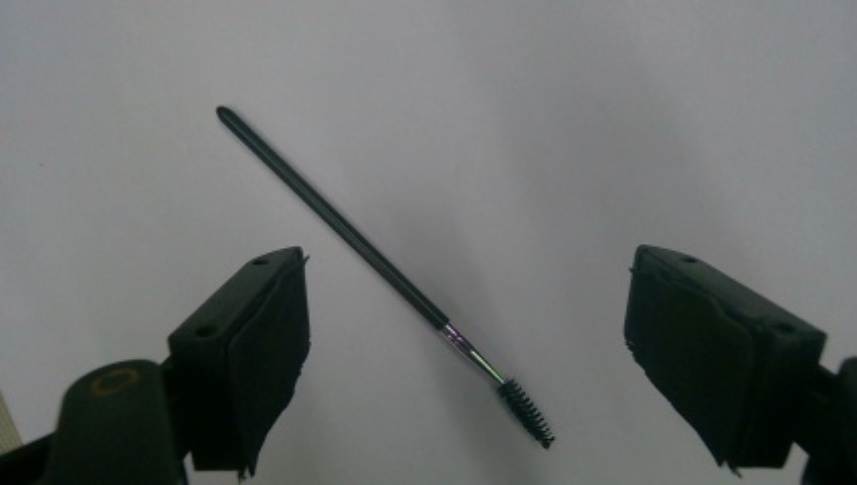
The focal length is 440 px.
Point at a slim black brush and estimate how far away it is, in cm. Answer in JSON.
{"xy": [510, 391], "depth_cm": 16.0}
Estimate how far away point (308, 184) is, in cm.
16.5
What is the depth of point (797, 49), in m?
0.165
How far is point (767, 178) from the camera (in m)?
0.164
